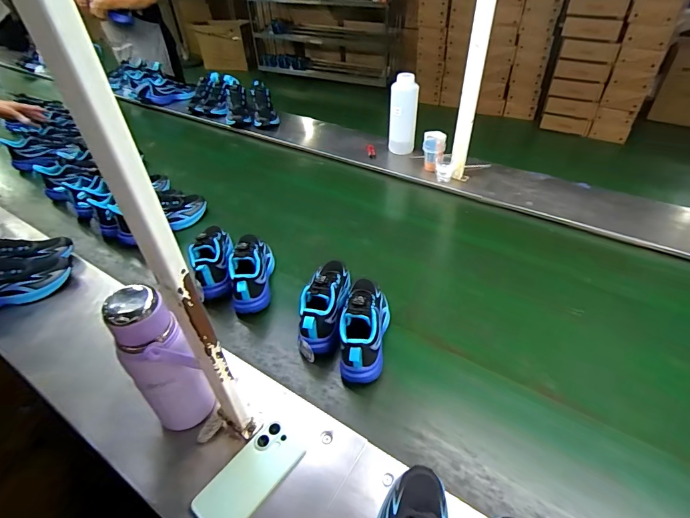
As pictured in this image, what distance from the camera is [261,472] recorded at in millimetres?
554

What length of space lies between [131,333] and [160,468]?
26.2cm

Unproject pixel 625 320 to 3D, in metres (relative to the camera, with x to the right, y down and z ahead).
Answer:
(0.780, 0.170, 1.014)

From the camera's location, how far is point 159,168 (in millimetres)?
1361

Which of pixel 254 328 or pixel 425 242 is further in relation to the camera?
pixel 425 242

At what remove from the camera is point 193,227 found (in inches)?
42.76

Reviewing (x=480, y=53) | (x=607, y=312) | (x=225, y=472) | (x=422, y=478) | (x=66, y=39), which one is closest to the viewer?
(x=66, y=39)

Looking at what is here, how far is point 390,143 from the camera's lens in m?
1.35

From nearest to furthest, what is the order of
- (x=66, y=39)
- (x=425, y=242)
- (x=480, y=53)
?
(x=66, y=39)
(x=480, y=53)
(x=425, y=242)

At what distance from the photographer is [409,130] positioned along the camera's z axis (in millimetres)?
1296

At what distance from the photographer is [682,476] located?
0.56 metres

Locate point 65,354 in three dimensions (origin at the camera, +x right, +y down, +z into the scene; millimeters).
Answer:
(-550, 188, 765)

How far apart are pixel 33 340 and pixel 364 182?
3.298 feet

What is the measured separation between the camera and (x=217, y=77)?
1.77 meters

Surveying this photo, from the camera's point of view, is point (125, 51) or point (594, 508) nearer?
point (594, 508)

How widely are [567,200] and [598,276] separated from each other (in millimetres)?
238

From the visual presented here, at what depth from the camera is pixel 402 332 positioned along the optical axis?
735 mm

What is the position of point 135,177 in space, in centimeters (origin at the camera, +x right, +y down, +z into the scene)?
(-17.3, -6.8, 32.0)

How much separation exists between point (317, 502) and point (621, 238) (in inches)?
39.56

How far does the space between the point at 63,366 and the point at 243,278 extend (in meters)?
0.38

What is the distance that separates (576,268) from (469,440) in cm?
73.5

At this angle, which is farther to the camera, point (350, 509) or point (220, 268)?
point (220, 268)

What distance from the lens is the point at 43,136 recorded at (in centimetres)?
135.6
